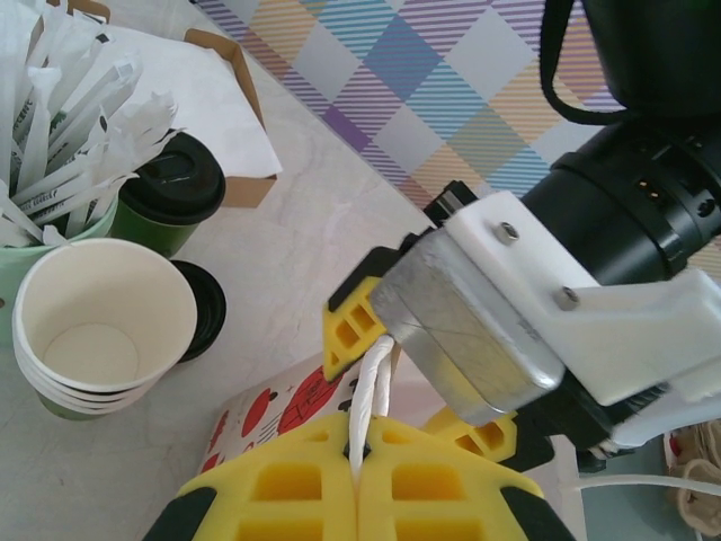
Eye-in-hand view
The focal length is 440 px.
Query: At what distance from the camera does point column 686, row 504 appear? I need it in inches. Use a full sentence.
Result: From where the picture was taken, point column 686, row 504 is about 24.5 inches away.
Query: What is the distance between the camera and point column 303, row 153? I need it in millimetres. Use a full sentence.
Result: Point column 303, row 153 is at a depth of 614 millimetres.
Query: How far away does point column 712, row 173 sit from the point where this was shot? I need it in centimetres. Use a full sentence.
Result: Point column 712, row 173 lies at roughly 14.0 centimetres from the camera.
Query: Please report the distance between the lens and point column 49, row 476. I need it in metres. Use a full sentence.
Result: The z-distance from the camera to point column 49, row 476 is 0.315 metres.
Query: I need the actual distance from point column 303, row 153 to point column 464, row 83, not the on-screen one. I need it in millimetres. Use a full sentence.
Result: The estimated distance from point column 464, row 83 to point column 303, row 153 is 252 millimetres.
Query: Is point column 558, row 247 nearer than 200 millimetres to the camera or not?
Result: Yes
